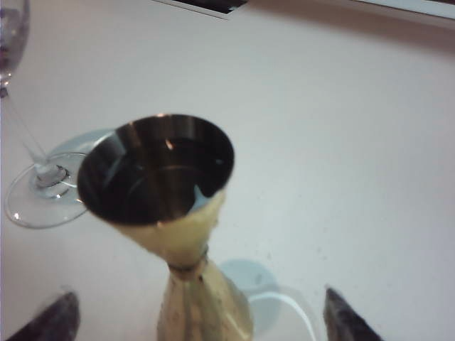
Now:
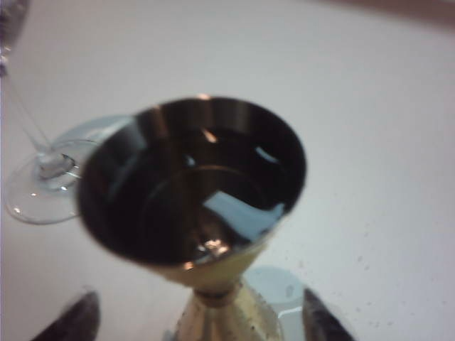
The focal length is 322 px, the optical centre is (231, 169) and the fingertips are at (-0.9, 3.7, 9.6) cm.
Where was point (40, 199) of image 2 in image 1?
[37, 206]
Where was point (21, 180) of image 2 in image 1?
[20, 190]
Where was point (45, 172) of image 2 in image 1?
[41, 182]
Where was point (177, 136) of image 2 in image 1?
[147, 145]
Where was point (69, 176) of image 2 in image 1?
[63, 185]
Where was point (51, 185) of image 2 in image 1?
[47, 193]
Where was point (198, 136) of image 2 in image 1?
[163, 144]
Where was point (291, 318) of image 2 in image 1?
[260, 303]
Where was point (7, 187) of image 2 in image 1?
[7, 196]
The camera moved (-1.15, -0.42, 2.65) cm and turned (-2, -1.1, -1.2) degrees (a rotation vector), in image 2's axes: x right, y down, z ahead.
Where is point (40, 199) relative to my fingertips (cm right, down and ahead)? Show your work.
Same point in image 1: (37, 206)
Lens distortion: small
With the camera's turn undone = (37, 206) rotated by (2, 1.1, 1.2) degrees = (45, 190)
Parallax in y = 190 - 199 = -9 px, too small to triangulate
Depth: about 20.8 cm
Right of the camera = (x - centre x) * depth / focal length = (40 - 231) * 20.8 / 322 = -12.3 cm
Down from the camera = (y - centre y) * depth / focal length = (199 - 169) * 20.8 / 322 = 1.9 cm
From the fingertips = (right, down, depth) - fingertips = (-12.3, 1.9, 20.8) - (-0.9, 3.7, 9.6) = (-11.4, -1.8, 11.2) cm
Is that point where the fingertips would close? no
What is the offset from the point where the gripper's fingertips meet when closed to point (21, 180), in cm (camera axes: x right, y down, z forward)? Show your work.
Same point in image 1: (20, 190)
Lens distortion: small
With the camera's turn undone = (20, 190) rotated by (2, 1.1, 1.2) degrees = (29, 174)
Parallax in x = 29 - 21 = 8 px, too small to triangulate
Depth: about 22.1 cm
Right of the camera = (x - centre x) * depth / focal length = (21 - 231) * 22.1 / 322 = -14.4 cm
Down from the camera = (y - centre y) * depth / focal length = (180 - 169) * 22.1 / 322 = 0.8 cm
From the fingertips = (right, down, depth) - fingertips = (-14.4, 0.8, 22.1) - (-0.9, 3.7, 9.6) = (-13.5, -2.9, 12.5) cm
Is that point where the fingertips would close? no
